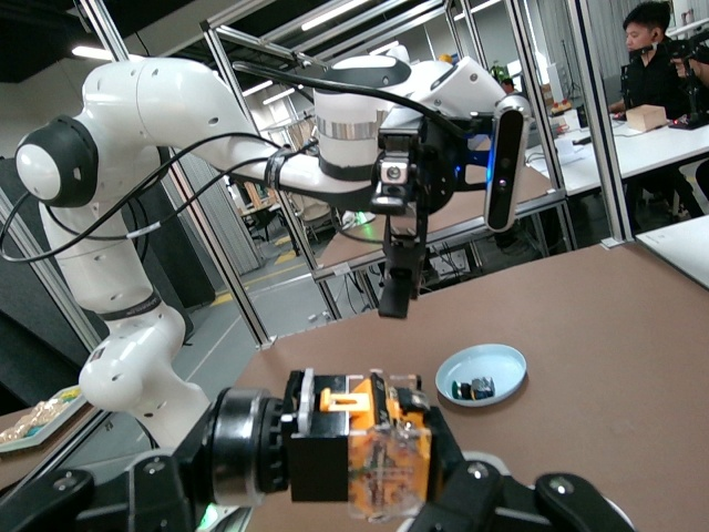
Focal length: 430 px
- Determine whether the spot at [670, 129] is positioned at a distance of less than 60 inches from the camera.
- no
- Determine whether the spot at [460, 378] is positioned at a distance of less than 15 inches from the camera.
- no
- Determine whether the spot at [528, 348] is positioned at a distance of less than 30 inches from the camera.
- no
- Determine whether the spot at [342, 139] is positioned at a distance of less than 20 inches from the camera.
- yes
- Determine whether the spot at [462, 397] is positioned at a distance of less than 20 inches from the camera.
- no
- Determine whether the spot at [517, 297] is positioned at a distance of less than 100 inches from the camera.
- yes
